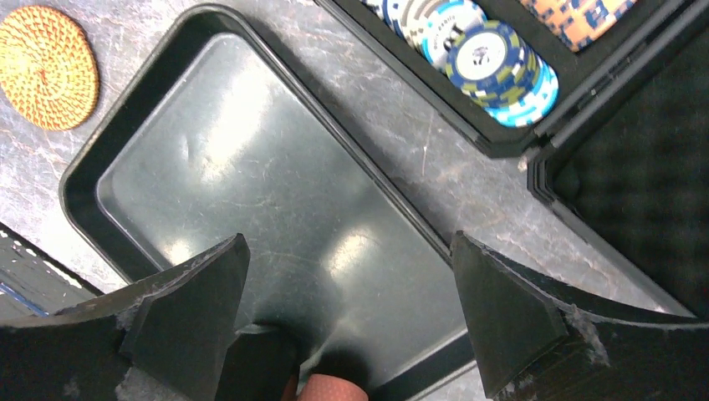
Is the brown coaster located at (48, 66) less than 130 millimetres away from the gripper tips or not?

No

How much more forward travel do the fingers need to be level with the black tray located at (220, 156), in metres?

Roughly 0.138 metres ahead of the tips.

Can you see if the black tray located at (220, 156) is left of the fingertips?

Yes

